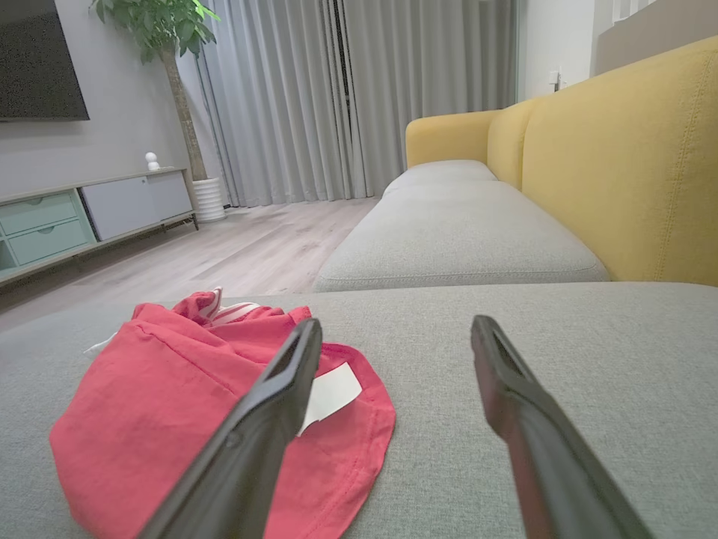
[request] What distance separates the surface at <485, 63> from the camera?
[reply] 328.5 centimetres.
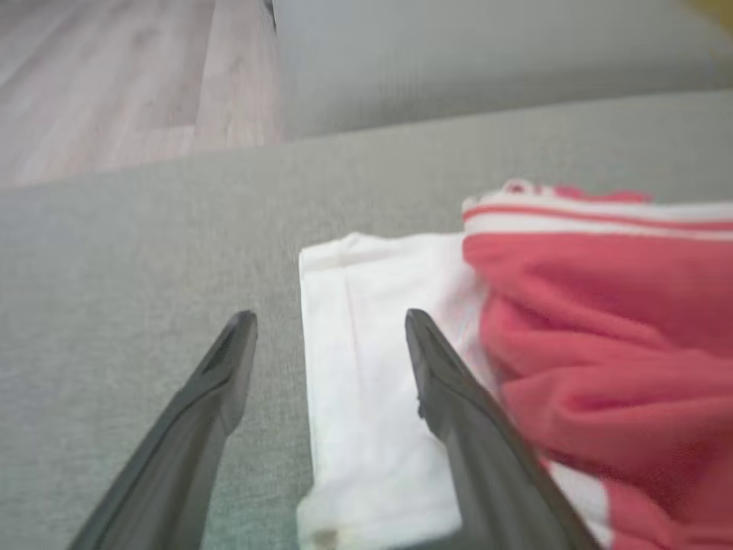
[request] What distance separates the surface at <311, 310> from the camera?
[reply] 14.6 centimetres.
